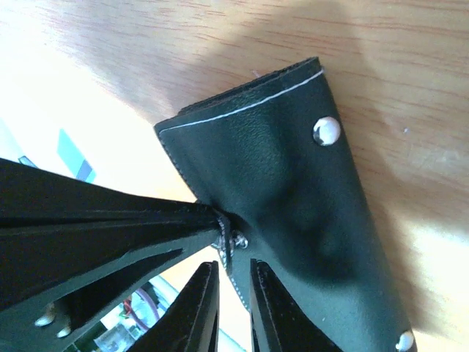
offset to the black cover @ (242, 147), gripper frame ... right: 0 centimeters, up: 4 centimeters and forward: 0 centimeters
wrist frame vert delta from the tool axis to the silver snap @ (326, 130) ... up: 5 centimeters
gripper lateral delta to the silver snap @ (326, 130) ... right: 2 centimeters
